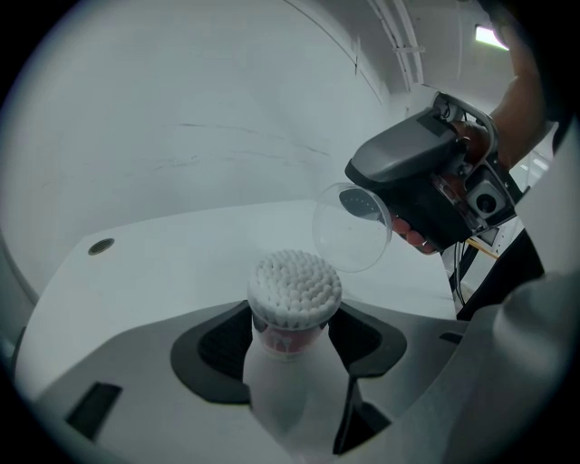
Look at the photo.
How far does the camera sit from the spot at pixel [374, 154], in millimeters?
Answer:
63 millimeters.
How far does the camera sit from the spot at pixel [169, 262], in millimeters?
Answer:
170 millimeters.
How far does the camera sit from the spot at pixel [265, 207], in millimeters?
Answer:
486 millimeters.
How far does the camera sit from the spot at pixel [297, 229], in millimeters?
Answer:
360 millimeters.
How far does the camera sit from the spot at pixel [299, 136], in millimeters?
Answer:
748 millimeters.
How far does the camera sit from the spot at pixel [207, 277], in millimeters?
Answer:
165 millimeters.
